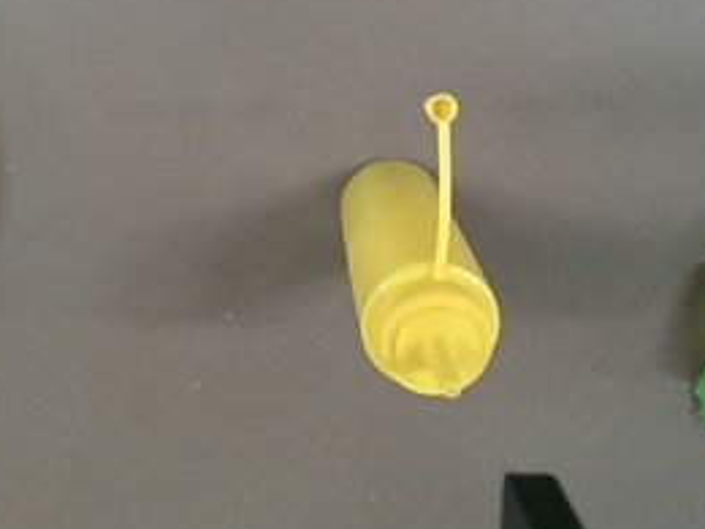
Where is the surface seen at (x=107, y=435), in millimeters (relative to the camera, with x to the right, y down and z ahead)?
(-123, 84, 531)

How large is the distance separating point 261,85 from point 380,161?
2.61 inches

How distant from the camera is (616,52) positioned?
482 mm

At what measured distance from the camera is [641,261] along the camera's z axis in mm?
520

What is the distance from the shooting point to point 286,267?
19.95 inches

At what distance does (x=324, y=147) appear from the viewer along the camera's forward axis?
1.597ft

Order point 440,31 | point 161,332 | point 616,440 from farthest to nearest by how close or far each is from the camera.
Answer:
point 616,440 > point 161,332 > point 440,31

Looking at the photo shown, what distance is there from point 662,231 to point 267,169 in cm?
19.2

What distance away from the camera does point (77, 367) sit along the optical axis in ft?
1.696

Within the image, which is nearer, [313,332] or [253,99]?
[253,99]

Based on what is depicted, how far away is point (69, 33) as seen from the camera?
1.504 ft

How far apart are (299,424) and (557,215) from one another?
0.163m

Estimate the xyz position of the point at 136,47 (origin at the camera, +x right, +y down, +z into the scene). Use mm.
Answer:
(-98, -98, 463)

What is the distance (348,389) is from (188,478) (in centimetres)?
9.4

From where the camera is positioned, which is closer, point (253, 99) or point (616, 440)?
point (253, 99)

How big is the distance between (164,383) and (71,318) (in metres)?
0.056

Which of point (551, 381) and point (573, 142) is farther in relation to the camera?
point (551, 381)

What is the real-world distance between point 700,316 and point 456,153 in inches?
5.85

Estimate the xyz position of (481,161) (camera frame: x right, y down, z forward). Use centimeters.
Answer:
(6.0, -4.9, 49.5)

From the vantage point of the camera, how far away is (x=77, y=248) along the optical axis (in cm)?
49.5

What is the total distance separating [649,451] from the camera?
55.8cm

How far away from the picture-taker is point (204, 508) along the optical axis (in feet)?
1.805

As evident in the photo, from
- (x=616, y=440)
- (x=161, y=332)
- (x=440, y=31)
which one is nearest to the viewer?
(x=440, y=31)
